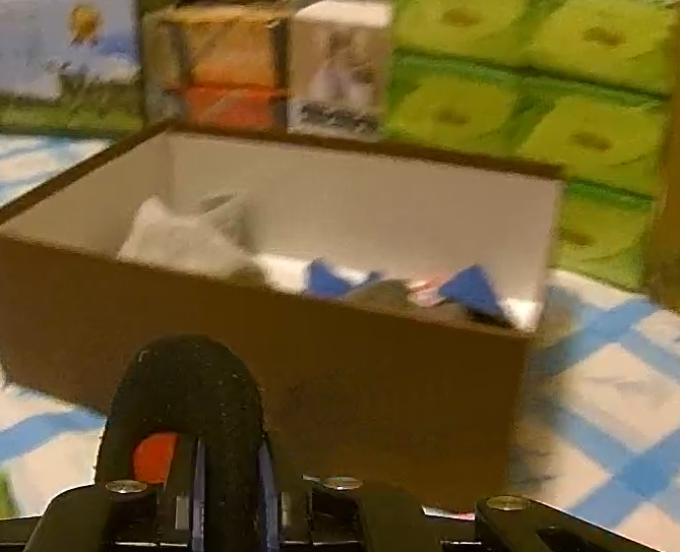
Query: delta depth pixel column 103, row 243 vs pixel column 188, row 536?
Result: about 49.0 cm
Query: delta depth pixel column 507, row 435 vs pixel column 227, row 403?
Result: about 24.6 cm
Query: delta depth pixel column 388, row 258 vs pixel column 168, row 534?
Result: about 53.1 cm
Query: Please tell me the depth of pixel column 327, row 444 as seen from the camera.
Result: about 40.5 cm
